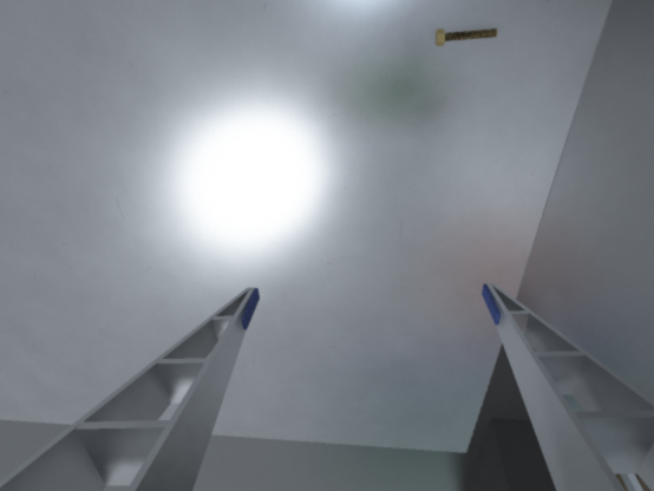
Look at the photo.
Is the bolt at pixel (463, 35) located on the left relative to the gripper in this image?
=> no
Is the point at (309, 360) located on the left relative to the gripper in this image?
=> yes
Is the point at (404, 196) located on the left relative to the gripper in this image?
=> no
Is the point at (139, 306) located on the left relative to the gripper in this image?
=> yes
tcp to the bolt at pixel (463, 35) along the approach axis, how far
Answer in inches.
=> Approximately 4.3 in.
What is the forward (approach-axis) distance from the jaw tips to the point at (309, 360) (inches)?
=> About 5.4 in along the axis.
